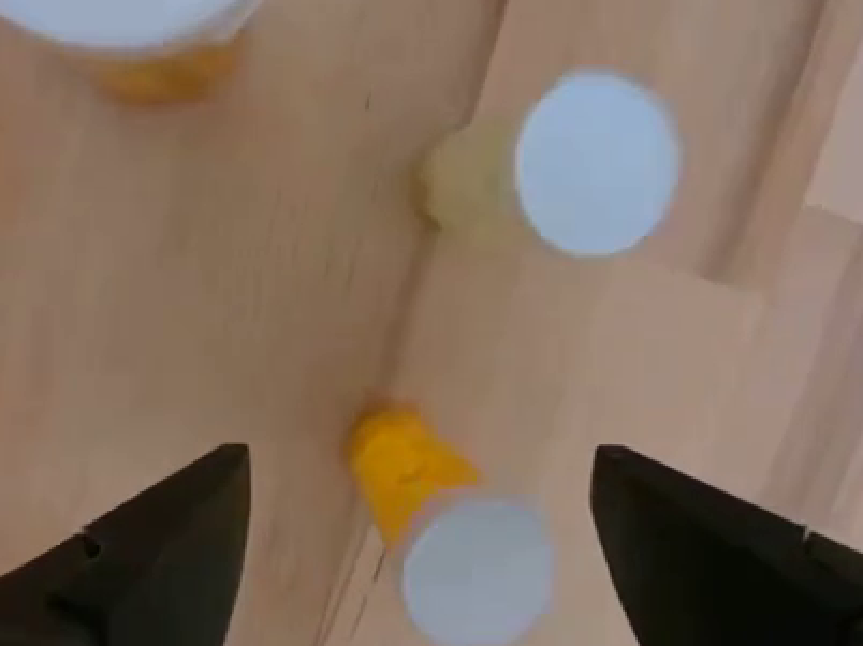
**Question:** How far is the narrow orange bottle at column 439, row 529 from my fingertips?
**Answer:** That's about 0.3 in.

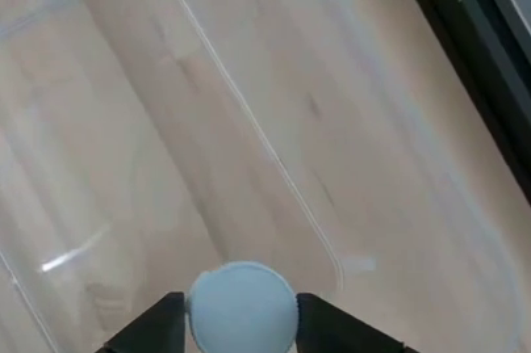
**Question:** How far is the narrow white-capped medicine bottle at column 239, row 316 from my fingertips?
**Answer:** That's about 0.4 in.

